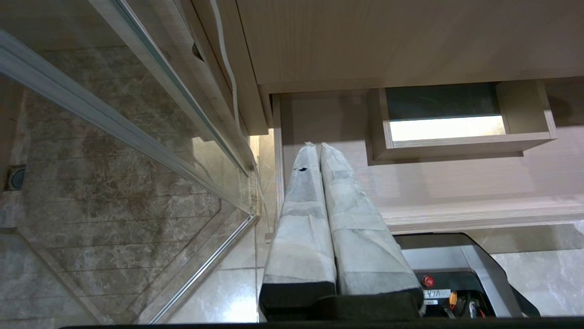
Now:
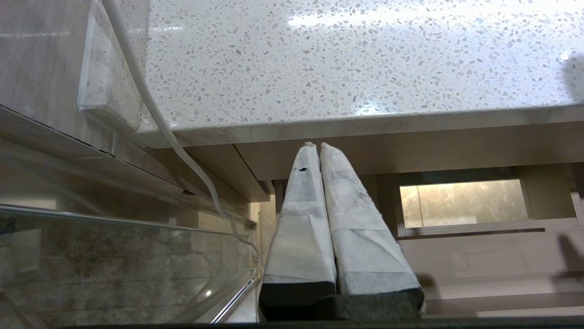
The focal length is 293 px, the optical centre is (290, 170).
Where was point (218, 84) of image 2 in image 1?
out of view
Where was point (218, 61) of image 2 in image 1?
out of view
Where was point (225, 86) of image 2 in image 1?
out of view
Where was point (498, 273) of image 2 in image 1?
[476, 191]
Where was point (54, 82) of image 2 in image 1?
out of view
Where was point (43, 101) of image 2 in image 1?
out of view
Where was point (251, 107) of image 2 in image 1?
out of view
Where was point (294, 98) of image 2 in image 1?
out of view
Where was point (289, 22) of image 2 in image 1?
out of view
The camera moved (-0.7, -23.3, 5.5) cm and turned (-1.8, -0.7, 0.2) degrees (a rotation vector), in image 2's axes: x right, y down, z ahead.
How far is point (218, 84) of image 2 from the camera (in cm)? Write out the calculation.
In image 1: out of view, so can't triangulate
Depth by eye ≈ 22.5 cm
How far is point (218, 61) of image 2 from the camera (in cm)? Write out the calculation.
In image 1: out of view, so can't triangulate
Depth by eye ≈ 23.0 cm
